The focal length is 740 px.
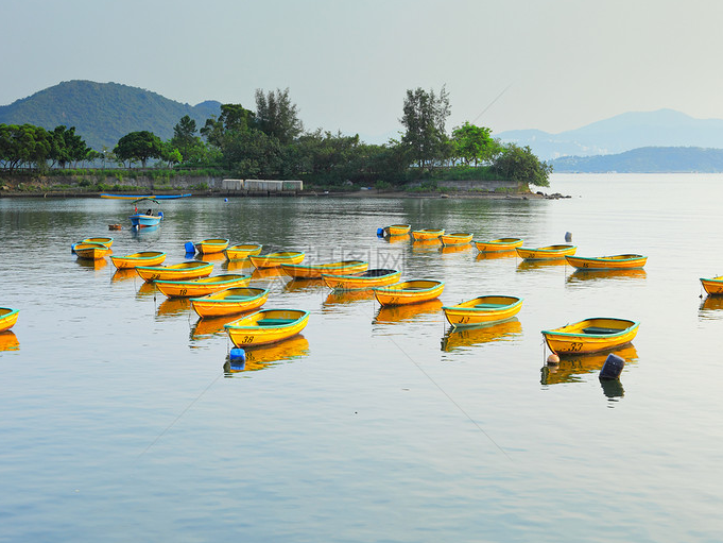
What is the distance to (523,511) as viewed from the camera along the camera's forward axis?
18.2m

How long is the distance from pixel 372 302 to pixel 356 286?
2590mm

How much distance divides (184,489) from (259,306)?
71.8ft

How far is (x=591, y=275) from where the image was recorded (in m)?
57.6

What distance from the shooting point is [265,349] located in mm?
33409

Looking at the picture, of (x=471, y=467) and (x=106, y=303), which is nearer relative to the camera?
(x=471, y=467)

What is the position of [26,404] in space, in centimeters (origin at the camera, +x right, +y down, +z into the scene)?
(-1178, 467, 2536)

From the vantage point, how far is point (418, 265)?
63.2 metres

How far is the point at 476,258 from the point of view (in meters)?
68.1

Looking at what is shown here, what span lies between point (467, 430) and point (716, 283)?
30.8 metres

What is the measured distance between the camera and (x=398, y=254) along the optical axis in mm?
70965

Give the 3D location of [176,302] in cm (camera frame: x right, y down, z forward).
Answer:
(-1139, 190, 4500)

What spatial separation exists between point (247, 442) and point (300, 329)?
43.0ft

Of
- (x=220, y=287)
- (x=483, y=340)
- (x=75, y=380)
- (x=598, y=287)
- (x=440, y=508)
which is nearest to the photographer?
(x=440, y=508)

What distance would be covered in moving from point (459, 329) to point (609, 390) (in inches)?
416

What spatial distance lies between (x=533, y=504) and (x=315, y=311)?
81.8 ft

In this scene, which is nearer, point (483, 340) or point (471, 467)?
point (471, 467)

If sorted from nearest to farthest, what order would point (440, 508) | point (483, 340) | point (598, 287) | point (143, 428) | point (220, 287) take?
point (440, 508)
point (143, 428)
point (483, 340)
point (220, 287)
point (598, 287)

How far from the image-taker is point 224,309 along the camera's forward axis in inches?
1550

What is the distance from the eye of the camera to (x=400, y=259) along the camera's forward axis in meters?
66.7

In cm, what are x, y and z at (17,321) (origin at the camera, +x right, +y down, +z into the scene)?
(-1837, 267, 3854)

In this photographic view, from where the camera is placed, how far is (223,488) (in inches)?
751

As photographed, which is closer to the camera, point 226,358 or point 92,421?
point 92,421
